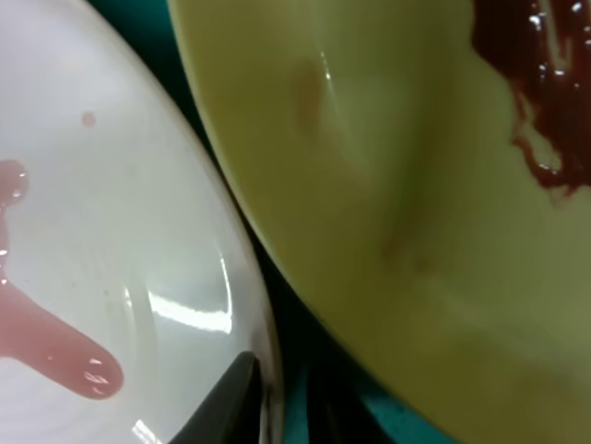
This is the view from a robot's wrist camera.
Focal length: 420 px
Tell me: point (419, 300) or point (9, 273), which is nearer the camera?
point (419, 300)
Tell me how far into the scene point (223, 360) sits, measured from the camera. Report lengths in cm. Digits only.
10.0
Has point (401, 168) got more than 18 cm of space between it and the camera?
Nope.
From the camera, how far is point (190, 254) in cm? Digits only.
9.5
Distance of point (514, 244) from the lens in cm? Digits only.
8.0
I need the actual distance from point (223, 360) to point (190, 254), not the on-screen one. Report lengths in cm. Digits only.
2.7
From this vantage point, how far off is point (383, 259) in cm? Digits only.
8.4
